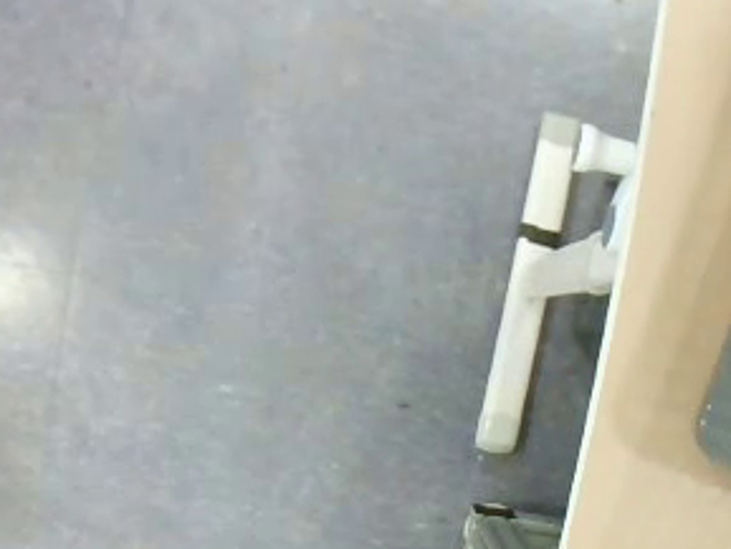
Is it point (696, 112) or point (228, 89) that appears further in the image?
point (228, 89)

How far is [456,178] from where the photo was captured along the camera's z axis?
4.461 ft

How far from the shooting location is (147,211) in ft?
4.447

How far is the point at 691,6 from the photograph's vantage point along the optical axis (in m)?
0.497

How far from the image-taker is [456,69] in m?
1.365

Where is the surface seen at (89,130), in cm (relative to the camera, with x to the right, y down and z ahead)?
(-42.4, -22.5, 136.1)

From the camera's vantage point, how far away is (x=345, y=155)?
136.0cm

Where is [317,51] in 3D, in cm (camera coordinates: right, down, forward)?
(-7.4, -33.8, 136.6)

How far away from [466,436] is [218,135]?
58.3 centimetres

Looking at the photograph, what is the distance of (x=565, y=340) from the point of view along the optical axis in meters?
1.347

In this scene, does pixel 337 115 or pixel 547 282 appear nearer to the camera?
pixel 547 282

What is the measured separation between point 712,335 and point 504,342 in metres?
0.817

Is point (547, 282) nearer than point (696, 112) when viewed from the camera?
No

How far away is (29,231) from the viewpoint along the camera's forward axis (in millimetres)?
1355

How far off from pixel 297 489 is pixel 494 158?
0.576 metres

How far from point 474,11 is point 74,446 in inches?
35.51

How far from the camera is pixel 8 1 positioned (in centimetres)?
137.0

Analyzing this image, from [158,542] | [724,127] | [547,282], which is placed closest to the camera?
[724,127]

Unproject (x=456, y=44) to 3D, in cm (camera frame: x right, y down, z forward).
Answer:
(13.6, -35.2, 136.7)

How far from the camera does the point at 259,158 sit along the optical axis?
1.359 meters

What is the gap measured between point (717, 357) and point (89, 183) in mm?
1081

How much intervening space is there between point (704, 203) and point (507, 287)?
86.2cm

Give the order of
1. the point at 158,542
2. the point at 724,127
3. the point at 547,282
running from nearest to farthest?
the point at 724,127 < the point at 547,282 < the point at 158,542
